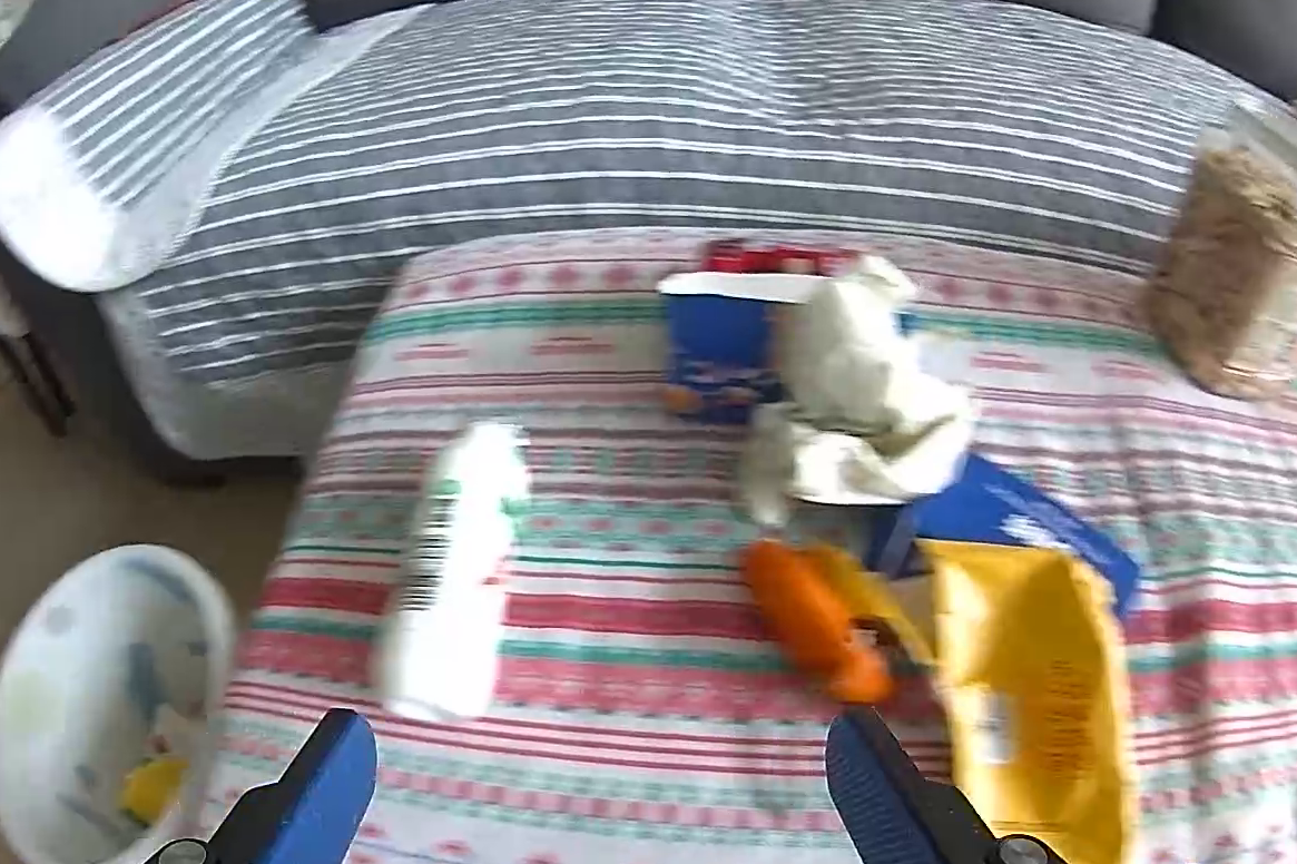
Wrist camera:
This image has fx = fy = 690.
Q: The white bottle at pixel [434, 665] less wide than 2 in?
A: yes
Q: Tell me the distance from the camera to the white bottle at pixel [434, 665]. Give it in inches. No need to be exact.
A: Relative to the camera, the white bottle at pixel [434, 665] sits at a depth of 8 in.
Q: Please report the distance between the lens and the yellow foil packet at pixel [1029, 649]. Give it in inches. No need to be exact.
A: The camera's distance to the yellow foil packet at pixel [1029, 649] comes out to 7 in.
